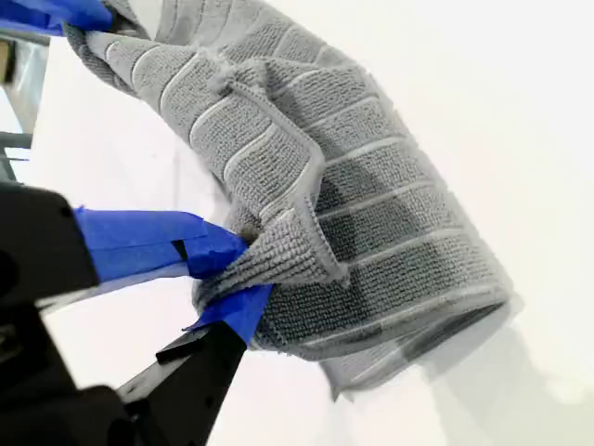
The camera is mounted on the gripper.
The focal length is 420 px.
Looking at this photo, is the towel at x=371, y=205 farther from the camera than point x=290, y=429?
No
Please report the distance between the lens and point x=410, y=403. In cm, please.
21.5 centimeters
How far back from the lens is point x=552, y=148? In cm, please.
16.9 centimeters
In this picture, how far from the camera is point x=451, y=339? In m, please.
0.199 meters
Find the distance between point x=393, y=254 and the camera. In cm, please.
16.4 centimeters
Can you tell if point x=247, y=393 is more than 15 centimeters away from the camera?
Yes
